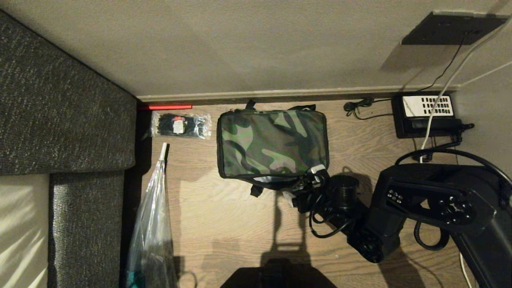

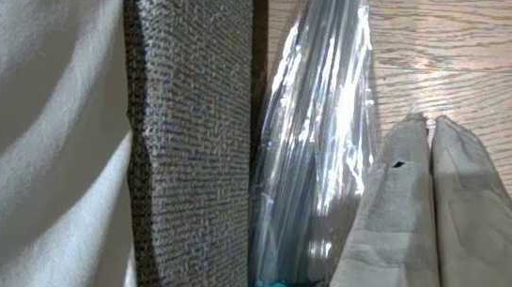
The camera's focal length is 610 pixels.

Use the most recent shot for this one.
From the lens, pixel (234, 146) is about 43.0 centimetres away.
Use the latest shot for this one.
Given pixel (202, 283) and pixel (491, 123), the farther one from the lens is pixel (491, 123).
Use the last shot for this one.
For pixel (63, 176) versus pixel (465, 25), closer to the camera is pixel (63, 176).
